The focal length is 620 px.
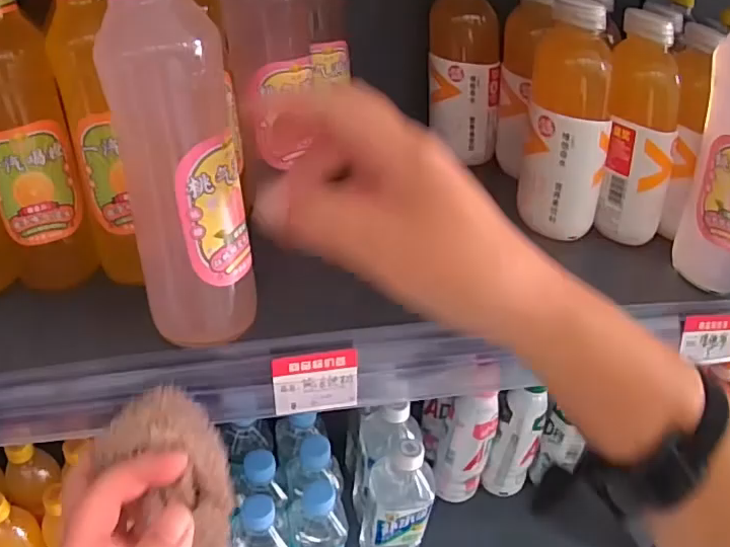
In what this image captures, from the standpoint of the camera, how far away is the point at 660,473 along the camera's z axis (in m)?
0.268

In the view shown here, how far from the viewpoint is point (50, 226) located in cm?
37.4

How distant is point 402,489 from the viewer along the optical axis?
23.89 inches

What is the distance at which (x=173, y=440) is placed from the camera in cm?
25.8

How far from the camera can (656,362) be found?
25.9 centimetres

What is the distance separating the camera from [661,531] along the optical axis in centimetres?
27.9

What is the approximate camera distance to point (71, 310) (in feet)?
1.281

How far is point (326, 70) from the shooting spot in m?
0.485

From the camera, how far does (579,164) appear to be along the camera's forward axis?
440mm
